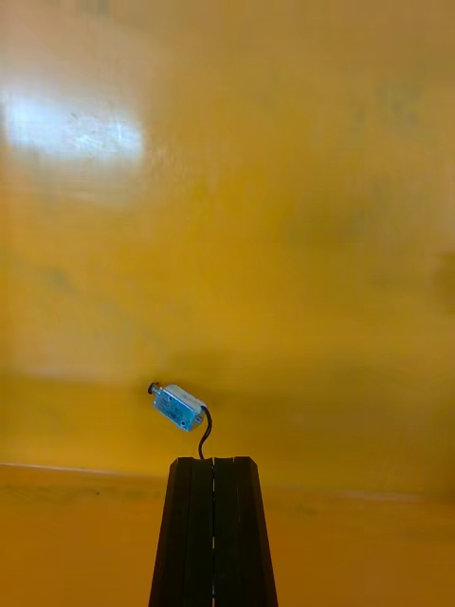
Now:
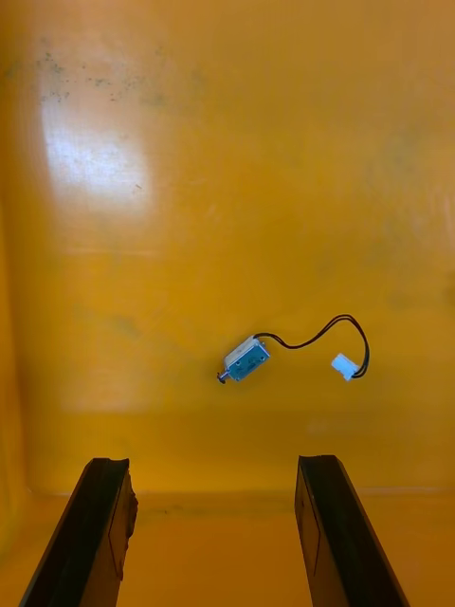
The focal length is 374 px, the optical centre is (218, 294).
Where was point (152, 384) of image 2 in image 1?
[86, 351]
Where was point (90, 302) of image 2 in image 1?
[17, 249]
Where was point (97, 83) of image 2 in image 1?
out of view
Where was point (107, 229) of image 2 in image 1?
[37, 164]
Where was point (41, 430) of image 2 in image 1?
out of view
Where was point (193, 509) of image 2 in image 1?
[127, 494]
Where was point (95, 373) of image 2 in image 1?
[22, 332]
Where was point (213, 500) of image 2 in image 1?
[151, 486]
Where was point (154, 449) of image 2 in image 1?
[87, 423]
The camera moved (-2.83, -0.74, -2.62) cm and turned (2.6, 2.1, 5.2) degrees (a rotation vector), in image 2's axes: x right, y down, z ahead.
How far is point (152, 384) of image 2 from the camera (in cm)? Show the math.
Same point in image 1: (86, 351)
Lens distortion: small
Corrected for the turn = (86, 351) rotated by (-2.6, -2.1, -5.2) degrees = (76, 382)
Shift in x = 76 - 152 = -76 px
Pixels from centre = 76 - 218 = -142 px
Depth = (focal length * move right - pixels from centre * move ahead) / shift = (374 * (-2.83) - (-142) * (-2.62)) / (-76) = (-1058.42 - 372.04) / (-76) = -1430.46 / (-76) = 18.8 cm
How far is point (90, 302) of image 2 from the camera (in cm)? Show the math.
Same point in image 1: (17, 249)
Lens distortion: small
Corrected for the turn = (17, 249) rotated by (-2.6, -2.1, -5.2) degrees = (-3, 285)
Shift in x = -3 - 90 = -93 px
Pixels from centre = -3 - 218 = -221 px
Depth = (focal length * move right - pixels from centre * move ahead) / shift = (374 * (-2.83) - (-221) * (-2.62)) / (-93) = (-1058.42 - 579.02) / (-93) = -1637.44 / (-93) = 17.6 cm
